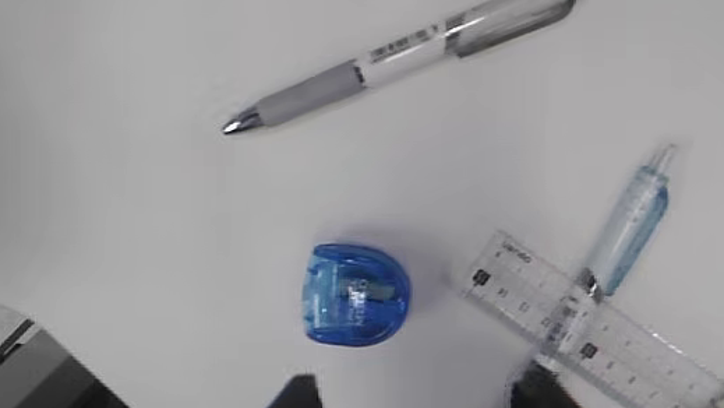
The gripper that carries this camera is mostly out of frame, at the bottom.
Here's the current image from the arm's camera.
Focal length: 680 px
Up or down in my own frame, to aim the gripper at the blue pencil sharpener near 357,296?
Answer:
down
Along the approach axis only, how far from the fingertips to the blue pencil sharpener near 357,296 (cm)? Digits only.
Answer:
12.3
